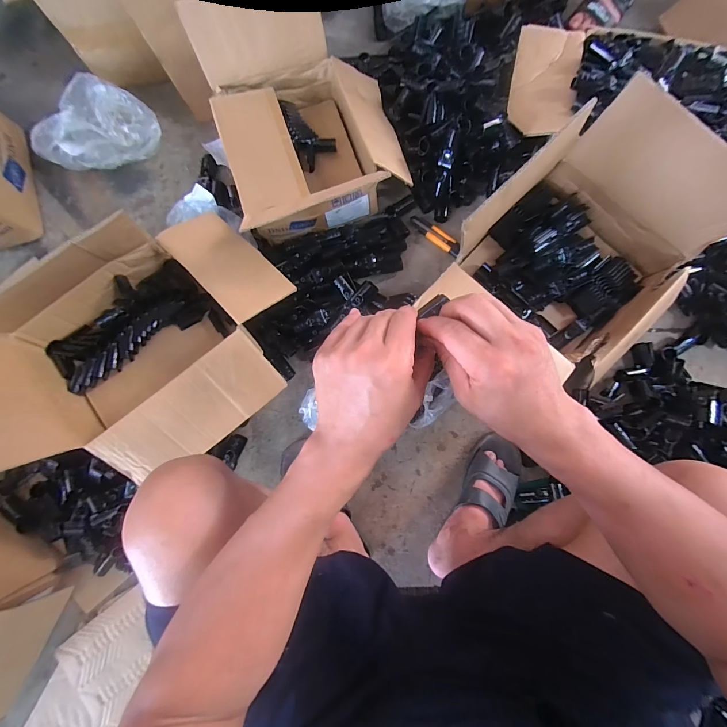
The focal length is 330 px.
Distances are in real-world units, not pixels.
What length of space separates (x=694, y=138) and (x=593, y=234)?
0.617 feet

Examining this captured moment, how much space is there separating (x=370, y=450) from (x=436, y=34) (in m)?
1.031

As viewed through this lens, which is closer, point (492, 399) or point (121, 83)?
point (492, 399)

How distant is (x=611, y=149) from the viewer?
602 mm

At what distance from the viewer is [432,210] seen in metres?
0.793

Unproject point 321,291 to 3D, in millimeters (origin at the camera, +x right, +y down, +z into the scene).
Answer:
(-94, -161, 754)

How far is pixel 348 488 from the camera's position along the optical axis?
0.272 meters

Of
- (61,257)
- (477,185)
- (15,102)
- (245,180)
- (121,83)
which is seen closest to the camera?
(61,257)

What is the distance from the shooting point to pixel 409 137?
31.40 inches

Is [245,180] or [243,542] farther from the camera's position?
[245,180]

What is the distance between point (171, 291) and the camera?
2.279 ft

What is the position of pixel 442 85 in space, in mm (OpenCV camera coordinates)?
(171, -603, 727)

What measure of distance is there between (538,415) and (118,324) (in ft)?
2.462

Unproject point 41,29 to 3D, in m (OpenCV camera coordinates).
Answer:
(-0.978, -1.013, 1.016)

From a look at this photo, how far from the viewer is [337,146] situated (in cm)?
80.8

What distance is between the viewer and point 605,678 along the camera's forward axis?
13.40 inches

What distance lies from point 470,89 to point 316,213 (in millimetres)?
464

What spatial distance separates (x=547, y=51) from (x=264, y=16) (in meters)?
0.625

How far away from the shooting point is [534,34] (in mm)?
759

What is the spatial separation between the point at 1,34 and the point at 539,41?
1.480 metres

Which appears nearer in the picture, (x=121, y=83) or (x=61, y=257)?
(x=61, y=257)

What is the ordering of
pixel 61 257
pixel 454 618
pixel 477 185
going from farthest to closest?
pixel 477 185
pixel 61 257
pixel 454 618

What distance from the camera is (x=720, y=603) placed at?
9.38 inches
